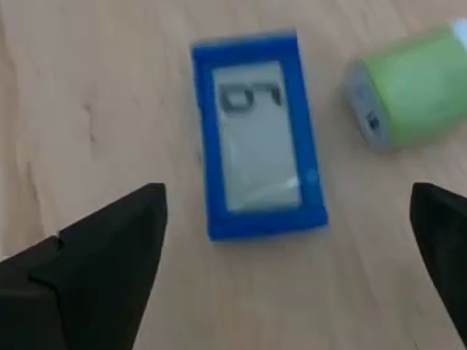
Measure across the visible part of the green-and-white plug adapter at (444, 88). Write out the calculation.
Physical size ~ 2.7 cm
Edges: (420, 35), (460, 122)
Apparent size = sqrt((460 - 420)**2 + (122 - 35)**2) = 96 px
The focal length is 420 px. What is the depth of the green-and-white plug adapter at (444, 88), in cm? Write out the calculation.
Distance = focal length * physical size / apparent size = 420 * 2.7 / 96 = 11.8 cm
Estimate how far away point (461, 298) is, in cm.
8.5
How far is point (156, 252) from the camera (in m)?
0.098
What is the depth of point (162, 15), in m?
0.157
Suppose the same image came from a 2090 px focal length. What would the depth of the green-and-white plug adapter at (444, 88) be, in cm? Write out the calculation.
Distance = focal length * physical size / apparent size = 2090 * 2.7 / 96 = 58.8 cm
